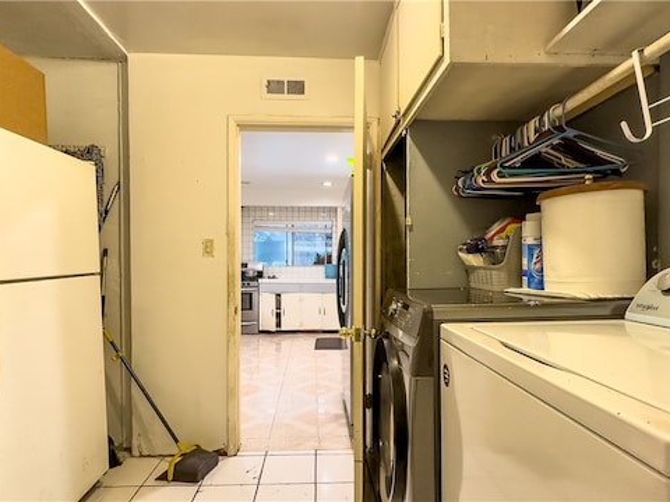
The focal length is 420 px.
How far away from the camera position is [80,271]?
1.97m

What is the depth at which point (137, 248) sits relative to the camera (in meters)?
2.40

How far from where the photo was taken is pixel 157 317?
2.40 metres

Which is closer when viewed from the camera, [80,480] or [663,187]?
[663,187]

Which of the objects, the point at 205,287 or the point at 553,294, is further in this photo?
the point at 205,287

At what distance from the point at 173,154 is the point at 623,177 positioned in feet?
7.06

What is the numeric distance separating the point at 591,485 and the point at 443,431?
52cm

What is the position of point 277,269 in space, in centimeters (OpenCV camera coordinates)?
(-98, 33, 731)

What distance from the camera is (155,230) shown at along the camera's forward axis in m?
2.40

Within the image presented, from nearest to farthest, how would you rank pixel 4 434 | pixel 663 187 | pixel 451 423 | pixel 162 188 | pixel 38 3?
pixel 451 423 < pixel 663 187 < pixel 4 434 < pixel 38 3 < pixel 162 188

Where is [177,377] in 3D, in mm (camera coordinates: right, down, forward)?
(-868, 703, 2392)

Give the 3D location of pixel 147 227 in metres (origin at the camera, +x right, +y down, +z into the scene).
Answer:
(-1.04, -0.13, 2.39)

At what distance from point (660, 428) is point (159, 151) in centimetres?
250

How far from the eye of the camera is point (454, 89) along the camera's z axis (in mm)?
1282

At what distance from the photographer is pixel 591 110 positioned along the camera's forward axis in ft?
4.50

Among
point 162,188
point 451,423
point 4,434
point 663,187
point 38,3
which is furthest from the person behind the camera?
point 162,188

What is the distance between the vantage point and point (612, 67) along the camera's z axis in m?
1.10

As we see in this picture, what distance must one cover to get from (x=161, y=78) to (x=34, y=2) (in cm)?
62

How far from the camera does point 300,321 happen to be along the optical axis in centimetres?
618

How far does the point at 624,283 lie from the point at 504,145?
0.68m

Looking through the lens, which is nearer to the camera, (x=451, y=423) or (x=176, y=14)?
(x=451, y=423)

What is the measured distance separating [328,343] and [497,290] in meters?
4.13

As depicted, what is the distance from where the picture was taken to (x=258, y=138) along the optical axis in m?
3.63
